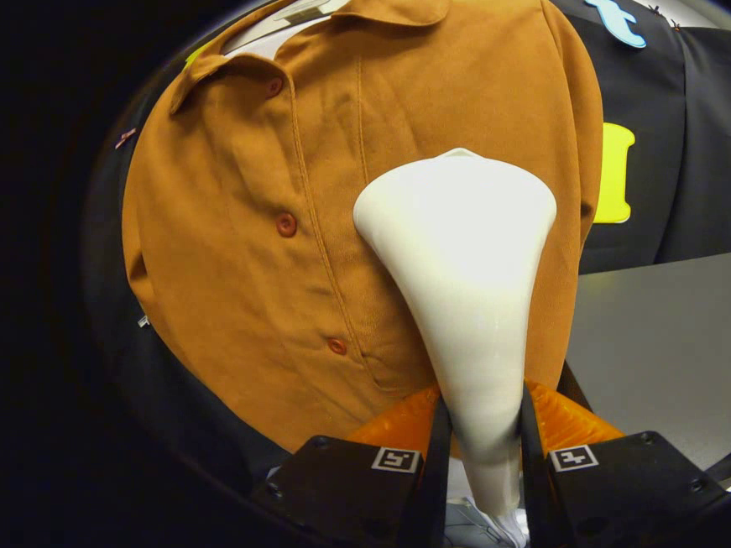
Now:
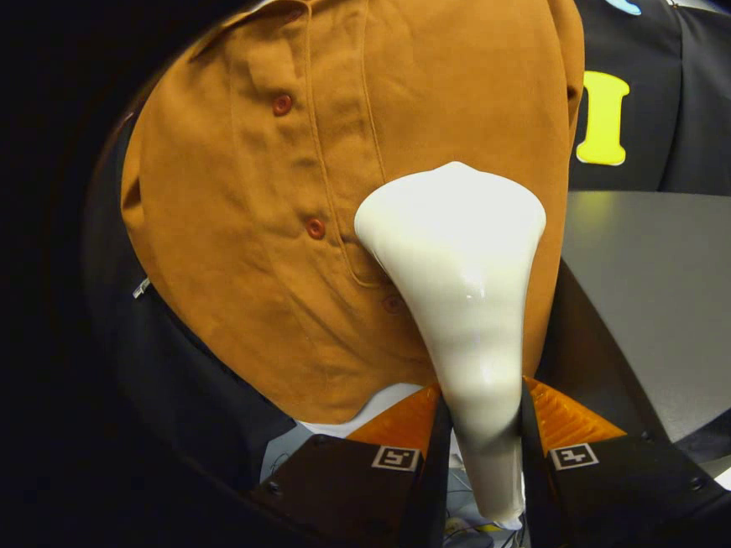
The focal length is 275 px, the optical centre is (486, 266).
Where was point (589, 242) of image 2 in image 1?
[594, 337]
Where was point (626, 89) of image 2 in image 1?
[631, 138]
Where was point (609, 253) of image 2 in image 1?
[612, 349]
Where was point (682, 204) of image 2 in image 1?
[687, 274]
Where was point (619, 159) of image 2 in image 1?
[624, 217]
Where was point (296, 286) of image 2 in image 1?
[318, 383]
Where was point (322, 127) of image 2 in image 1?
[332, 251]
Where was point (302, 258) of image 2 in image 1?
[324, 364]
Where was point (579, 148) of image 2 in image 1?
hidden
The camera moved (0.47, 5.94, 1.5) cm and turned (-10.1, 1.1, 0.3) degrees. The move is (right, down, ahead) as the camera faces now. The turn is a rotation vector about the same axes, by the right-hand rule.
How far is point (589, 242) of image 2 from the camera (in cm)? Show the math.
Same point in image 1: (594, 337)
Lens distortion: too large to triangulate
Estimated depth: about 24.1 cm
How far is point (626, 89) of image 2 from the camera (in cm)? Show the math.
Same point in image 1: (631, 138)
Lens distortion: too large to triangulate
Estimated depth: about 55.5 cm
